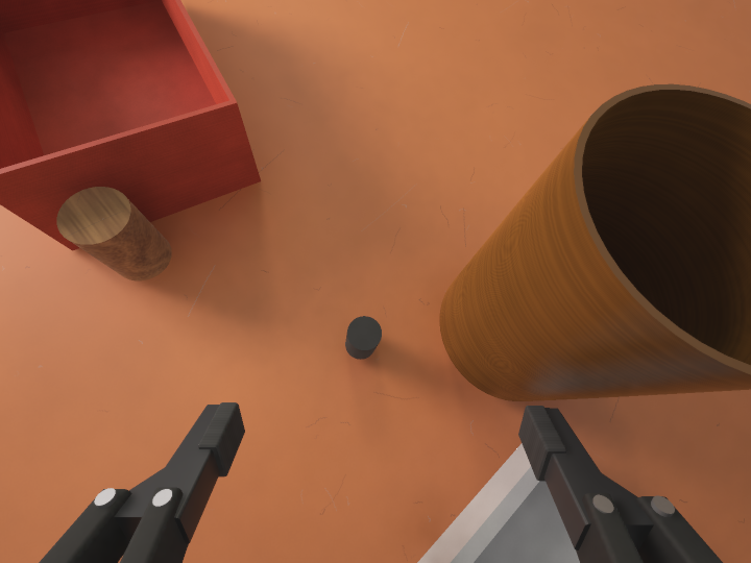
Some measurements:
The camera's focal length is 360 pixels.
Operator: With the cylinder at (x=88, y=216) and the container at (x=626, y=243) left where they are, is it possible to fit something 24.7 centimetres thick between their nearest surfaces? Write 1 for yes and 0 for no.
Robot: 0
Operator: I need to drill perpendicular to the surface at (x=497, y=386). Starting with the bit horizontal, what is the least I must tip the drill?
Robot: About 1°.
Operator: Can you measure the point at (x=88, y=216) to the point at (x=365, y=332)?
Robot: About 13.0 centimetres.
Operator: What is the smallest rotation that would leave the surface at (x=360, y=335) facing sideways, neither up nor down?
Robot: About 90°.
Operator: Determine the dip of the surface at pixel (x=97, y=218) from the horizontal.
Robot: About 0°.
